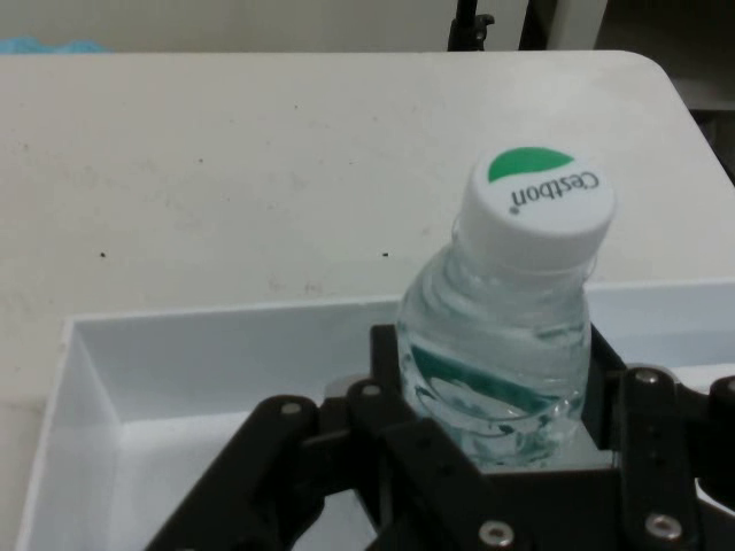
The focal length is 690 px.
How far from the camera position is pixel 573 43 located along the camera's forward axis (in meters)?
1.025

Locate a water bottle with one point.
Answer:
[504, 344]

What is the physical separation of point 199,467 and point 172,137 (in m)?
0.219

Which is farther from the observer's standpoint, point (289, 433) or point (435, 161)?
point (435, 161)

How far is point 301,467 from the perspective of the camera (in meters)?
0.133

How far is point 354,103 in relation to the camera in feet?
1.470

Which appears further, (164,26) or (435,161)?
(164,26)

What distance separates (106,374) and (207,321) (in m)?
0.048

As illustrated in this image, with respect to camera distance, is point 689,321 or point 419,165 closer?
point 689,321

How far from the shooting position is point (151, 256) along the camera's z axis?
34.9 cm

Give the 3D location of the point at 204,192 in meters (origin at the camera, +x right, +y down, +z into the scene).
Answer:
(-0.090, -0.046, 0.384)

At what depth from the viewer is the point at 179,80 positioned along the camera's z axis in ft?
1.498

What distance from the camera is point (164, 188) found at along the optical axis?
15.11 inches

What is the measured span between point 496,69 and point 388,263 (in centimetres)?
20.5

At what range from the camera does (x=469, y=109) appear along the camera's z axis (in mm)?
449

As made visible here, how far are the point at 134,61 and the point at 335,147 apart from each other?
0.161 m

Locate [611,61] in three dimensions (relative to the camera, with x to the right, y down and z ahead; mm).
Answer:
(173, -152, 499)

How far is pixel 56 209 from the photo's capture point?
369mm
